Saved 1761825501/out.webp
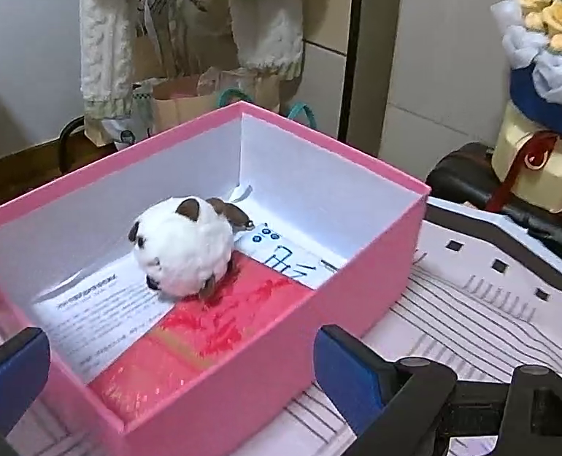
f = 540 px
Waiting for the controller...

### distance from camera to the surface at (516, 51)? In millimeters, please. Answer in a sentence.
Relative to the camera, the surface at (516, 51) sits at a depth of 707 millimeters.

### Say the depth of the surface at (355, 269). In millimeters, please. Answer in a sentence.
The surface at (355, 269) appears at a camera distance of 349 millimeters.

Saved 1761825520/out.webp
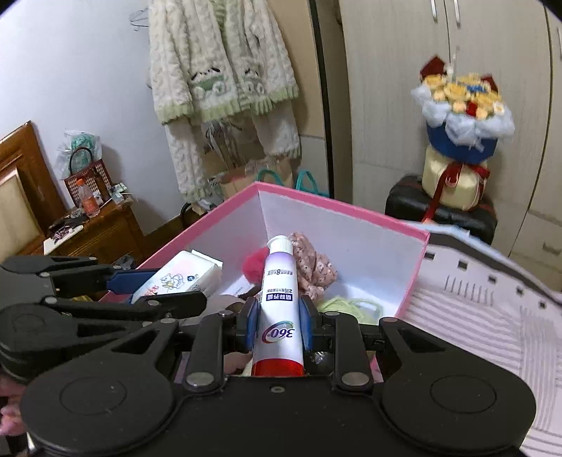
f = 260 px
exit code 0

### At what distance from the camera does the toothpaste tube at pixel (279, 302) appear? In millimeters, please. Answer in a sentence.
The toothpaste tube at pixel (279, 302) lies at roughly 132 millimeters from the camera.

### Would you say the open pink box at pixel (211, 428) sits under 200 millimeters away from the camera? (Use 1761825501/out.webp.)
Nope

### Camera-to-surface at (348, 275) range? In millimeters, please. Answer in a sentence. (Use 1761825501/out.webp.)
The camera is separated from the surface at (348, 275) by 340 millimeters.

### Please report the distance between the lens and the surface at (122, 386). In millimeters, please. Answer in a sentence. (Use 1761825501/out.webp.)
The camera is separated from the surface at (122, 386) by 369 millimeters.

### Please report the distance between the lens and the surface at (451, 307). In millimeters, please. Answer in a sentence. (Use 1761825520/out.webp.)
The camera's distance to the surface at (451, 307) comes out to 260 millimeters.

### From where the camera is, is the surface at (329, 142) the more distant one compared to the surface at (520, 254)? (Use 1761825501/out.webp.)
Nope

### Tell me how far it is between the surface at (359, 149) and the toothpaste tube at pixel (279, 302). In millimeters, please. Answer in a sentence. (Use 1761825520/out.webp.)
The surface at (359, 149) and the toothpaste tube at pixel (279, 302) sit about 922 millimeters from each other.

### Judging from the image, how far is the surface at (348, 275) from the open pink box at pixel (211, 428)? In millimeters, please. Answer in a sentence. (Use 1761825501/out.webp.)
The surface at (348, 275) and the open pink box at pixel (211, 428) sit about 125 millimeters from each other.

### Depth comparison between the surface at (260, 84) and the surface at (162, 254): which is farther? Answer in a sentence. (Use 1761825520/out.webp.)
Of the pair the surface at (260, 84) and the surface at (162, 254), the one farther out is the surface at (260, 84).

